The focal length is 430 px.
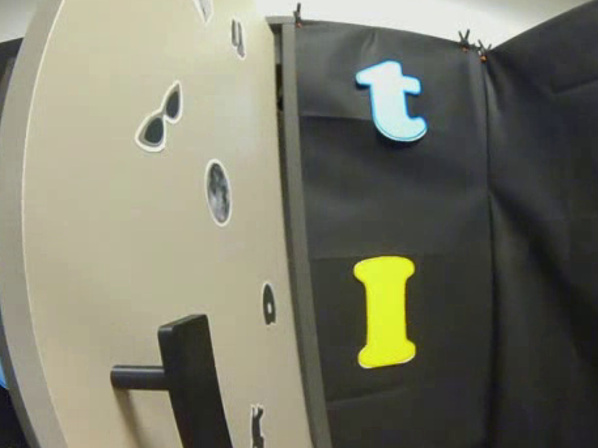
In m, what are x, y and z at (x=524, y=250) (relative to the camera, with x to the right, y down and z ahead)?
(0.629, 0.069, 1.090)

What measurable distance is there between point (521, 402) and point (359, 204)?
0.797 metres

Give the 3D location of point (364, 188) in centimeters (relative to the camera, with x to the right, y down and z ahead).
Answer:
(16.7, -10.8, 110.6)

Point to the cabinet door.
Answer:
(139, 234)

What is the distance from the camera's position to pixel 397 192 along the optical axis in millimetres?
1120

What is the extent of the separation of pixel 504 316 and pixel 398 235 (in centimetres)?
40.2

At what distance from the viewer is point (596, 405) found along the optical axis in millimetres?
779

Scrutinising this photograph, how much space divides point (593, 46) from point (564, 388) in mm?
1040

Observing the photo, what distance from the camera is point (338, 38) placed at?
3.801ft

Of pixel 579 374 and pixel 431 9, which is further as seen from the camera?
pixel 431 9

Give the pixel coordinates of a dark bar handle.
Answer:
(185,397)

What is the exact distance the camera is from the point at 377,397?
1037mm

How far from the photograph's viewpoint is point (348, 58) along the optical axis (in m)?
1.154

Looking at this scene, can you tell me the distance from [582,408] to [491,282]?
49.3 centimetres

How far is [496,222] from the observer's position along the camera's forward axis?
3.792 feet

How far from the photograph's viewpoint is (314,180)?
1.088 m

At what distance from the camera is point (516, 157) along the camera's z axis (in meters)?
1.114
